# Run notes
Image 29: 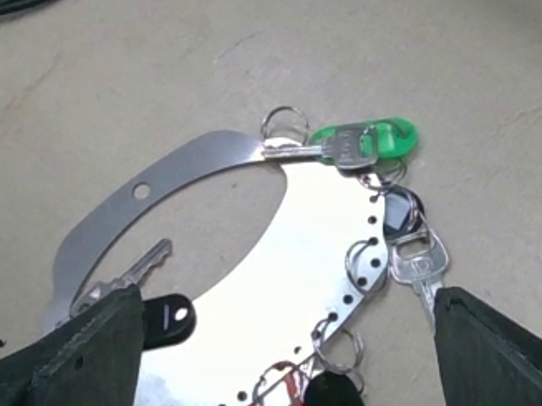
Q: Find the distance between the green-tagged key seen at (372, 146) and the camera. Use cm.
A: About 32.4 cm from the camera.
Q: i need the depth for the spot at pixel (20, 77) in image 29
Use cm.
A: I'd estimate 37.9 cm.
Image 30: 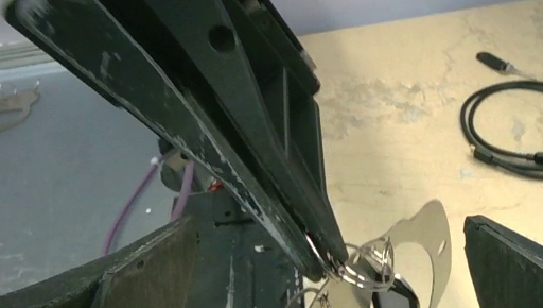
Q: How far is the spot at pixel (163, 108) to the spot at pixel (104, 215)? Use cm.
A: Looks like 40.6 cm.
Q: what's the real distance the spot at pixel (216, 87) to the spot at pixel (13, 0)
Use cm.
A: About 6.5 cm, straight-line.
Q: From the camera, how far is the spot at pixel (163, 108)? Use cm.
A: Around 15.3 cm.
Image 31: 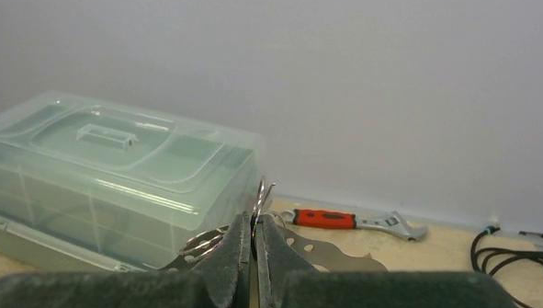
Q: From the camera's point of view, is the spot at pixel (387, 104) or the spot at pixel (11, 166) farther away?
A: It's the spot at pixel (387, 104).
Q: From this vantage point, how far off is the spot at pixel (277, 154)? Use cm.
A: Its depth is about 75.5 cm.
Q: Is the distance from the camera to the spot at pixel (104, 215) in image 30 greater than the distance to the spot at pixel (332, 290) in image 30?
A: Yes
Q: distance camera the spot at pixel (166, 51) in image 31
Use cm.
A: Estimated at 69.8 cm.
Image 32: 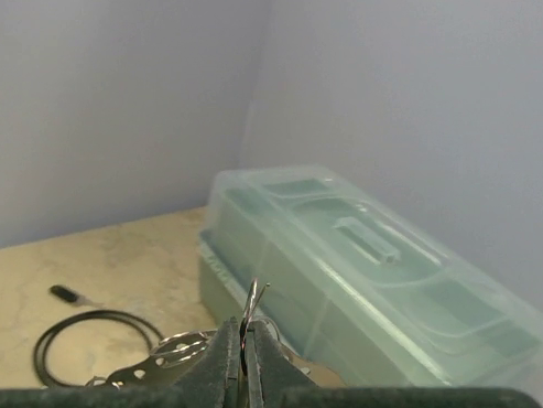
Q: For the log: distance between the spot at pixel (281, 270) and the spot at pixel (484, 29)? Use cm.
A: Roughly 41.7 cm in a straight line.
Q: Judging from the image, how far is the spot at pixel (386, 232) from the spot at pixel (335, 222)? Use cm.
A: Somewhere around 6.2 cm.
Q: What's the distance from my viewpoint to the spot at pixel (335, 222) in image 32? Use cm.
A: I'd estimate 57.7 cm.
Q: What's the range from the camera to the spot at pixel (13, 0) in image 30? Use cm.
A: It's 14.8 cm away.
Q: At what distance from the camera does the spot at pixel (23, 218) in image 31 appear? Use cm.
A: Its depth is about 52.1 cm.
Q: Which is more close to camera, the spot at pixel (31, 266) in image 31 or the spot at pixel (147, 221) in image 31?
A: It's the spot at pixel (147, 221) in image 31.
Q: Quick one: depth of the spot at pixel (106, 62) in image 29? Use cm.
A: Looks like 37.3 cm.
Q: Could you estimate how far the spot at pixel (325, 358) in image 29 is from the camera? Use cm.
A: Estimated at 29.7 cm.
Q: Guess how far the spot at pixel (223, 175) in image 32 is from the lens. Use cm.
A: Estimated at 63.7 cm.
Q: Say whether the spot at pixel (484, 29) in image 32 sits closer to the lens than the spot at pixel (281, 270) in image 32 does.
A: No
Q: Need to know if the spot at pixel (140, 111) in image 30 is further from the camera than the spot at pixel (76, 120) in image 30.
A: No
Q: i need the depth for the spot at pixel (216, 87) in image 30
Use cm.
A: I'd say 15.0 cm.
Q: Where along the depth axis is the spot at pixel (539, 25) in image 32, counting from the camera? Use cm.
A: Somewhere near 59.6 cm.
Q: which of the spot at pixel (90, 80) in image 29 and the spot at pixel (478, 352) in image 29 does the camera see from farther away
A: My answer is the spot at pixel (90, 80) in image 29.
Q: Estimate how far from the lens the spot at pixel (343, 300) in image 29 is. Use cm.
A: It's roughly 30.2 cm from the lens.
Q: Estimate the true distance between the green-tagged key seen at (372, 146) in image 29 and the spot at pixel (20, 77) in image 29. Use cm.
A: Around 19.0 cm, point to point.
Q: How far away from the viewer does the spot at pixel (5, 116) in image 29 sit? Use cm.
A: 37.1 cm.
